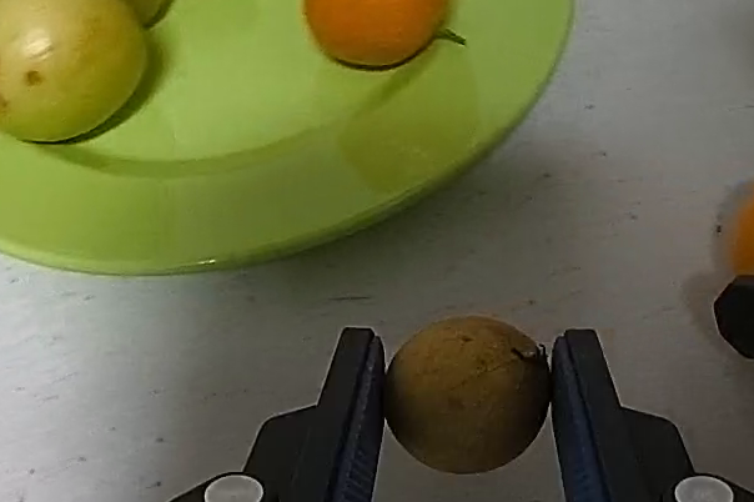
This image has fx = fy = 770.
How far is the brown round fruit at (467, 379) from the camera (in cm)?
11.9
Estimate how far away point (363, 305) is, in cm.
17.0
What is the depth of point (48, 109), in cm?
16.5
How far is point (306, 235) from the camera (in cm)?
16.0
